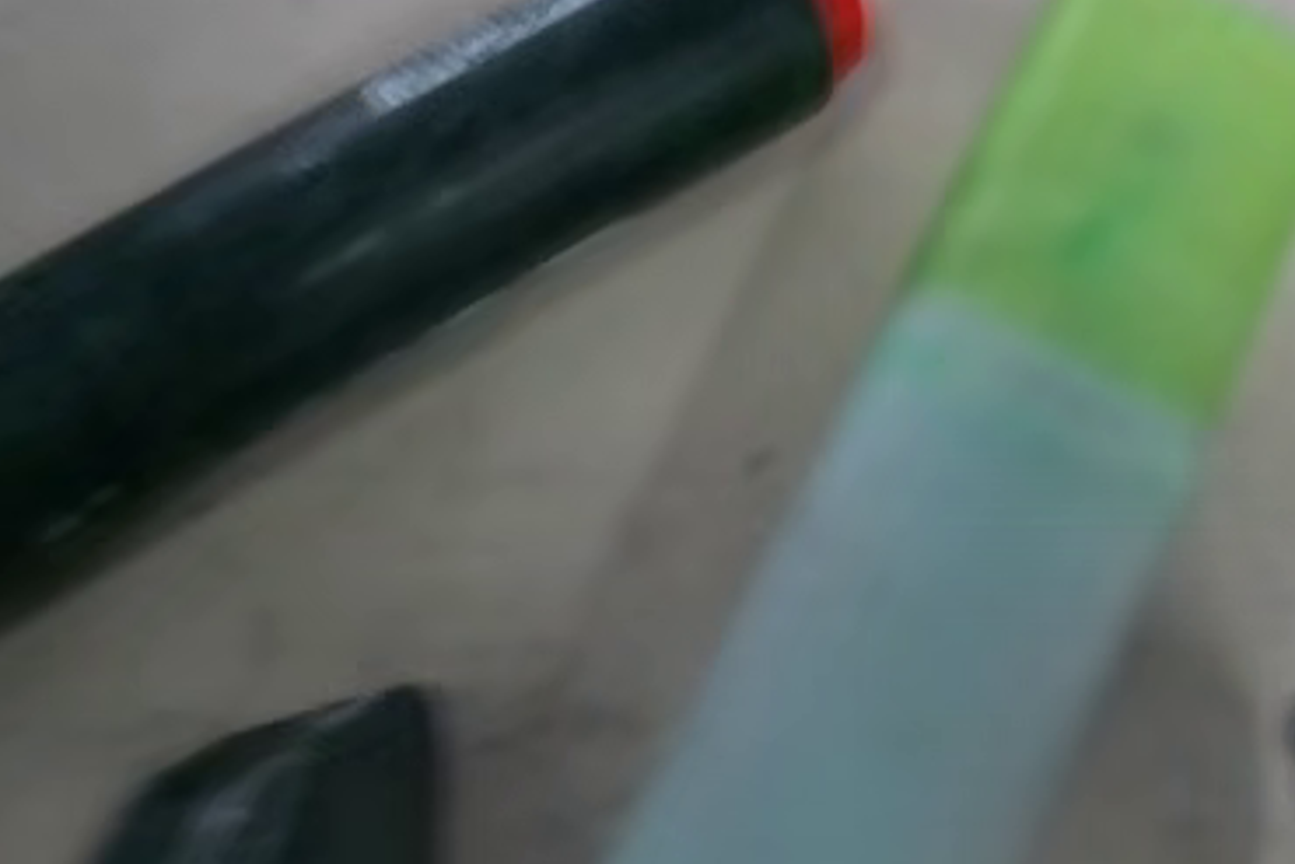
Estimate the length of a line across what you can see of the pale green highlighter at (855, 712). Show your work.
Actual size ~ 2.5 cm
Endpoints: (723, 646), (1046, 807)
Size in pixels = sqrt((1046 - 723)**2 + (807 - 646)**2) = 361 px
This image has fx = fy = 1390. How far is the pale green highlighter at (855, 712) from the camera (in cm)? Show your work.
Depth = focal length * actual size / size in pixels = 1390 * 2.5 / 361 = 9.6 cm
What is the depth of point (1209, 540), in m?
0.109
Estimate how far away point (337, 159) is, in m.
0.095
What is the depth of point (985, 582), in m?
0.093
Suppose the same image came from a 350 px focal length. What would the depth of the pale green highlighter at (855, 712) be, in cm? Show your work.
Depth = focal length * actual size / size in pixels = 350 * 2.5 / 361 = 2.4 cm
